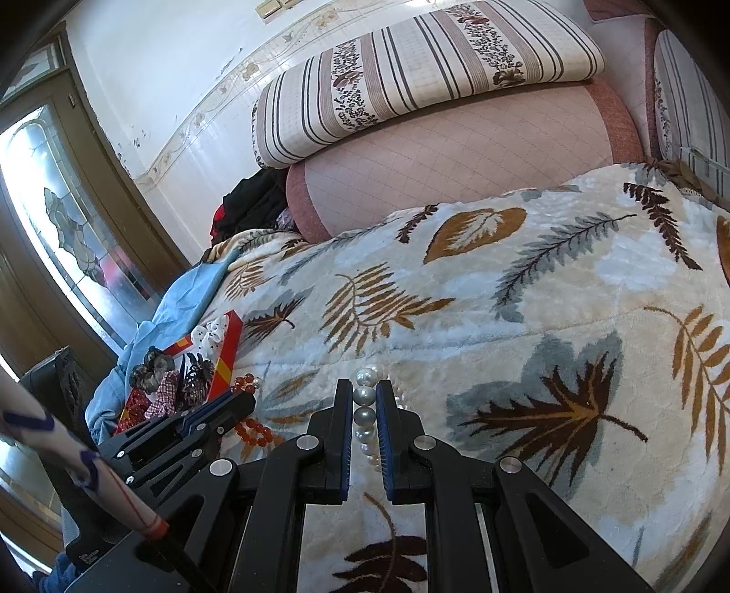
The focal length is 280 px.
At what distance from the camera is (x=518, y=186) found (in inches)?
15.66

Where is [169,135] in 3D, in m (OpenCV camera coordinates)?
(-0.804, -0.759, 0.790)

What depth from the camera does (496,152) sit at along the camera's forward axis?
0.382 meters

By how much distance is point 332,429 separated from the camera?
0.279ft

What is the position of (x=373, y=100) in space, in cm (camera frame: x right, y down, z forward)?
(2.3, -36.1, 36.9)

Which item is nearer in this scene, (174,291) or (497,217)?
(497,217)

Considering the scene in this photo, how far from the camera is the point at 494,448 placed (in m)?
0.152

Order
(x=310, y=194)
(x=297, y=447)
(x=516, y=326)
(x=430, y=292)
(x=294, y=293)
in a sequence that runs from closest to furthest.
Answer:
1. (x=297, y=447)
2. (x=516, y=326)
3. (x=430, y=292)
4. (x=294, y=293)
5. (x=310, y=194)

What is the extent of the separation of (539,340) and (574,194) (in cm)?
28.5

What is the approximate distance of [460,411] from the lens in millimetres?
184

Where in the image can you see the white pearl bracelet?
[365, 410]

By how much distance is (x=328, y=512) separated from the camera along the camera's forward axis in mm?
165

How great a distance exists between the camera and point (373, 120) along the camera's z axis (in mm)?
405

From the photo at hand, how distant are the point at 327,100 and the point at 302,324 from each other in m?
0.416

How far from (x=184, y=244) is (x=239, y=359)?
1.147 metres

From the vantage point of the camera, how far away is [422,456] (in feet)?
0.226

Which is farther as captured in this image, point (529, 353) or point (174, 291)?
point (174, 291)

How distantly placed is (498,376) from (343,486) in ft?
0.545
